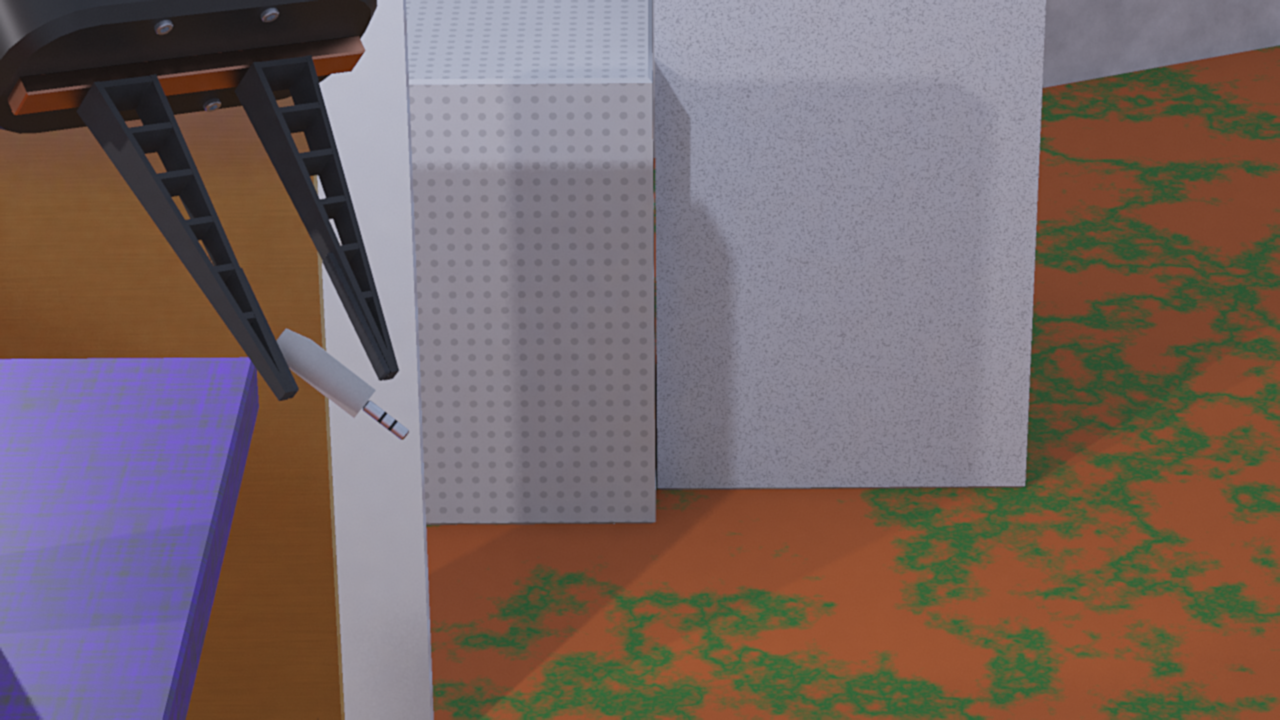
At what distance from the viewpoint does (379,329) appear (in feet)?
3.11

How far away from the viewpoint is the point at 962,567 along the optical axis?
11.331ft

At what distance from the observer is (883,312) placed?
11.560ft

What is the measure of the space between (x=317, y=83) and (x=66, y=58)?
0.253ft

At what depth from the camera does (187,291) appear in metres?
1.94

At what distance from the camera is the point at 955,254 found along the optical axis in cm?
349.6

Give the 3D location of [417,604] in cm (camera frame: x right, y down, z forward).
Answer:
(-19.6, 21.5, 306.0)

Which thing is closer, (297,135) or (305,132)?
(305,132)

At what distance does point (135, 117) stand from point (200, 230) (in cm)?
6.0

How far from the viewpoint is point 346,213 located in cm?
96.2

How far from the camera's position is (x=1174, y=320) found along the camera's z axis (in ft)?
13.09

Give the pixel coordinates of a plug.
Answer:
(334,380)

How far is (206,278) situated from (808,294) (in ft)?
8.54

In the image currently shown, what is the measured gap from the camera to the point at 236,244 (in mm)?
1925

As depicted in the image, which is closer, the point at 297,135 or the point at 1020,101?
the point at 297,135

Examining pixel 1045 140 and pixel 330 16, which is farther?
pixel 1045 140

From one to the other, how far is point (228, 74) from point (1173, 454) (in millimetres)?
2798

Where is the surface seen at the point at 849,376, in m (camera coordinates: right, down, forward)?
(0.214, 0.017, 3.554)
